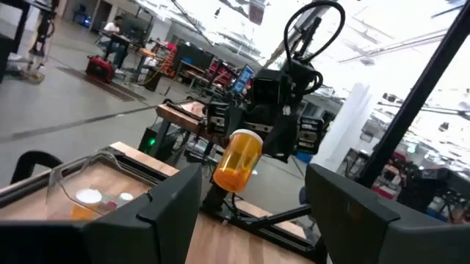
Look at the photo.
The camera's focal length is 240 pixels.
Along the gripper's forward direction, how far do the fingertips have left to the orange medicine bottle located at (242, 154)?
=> 102 millimetres.
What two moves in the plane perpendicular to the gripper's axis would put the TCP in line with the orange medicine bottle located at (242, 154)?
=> 5 millimetres to the left, 36 millimetres down.
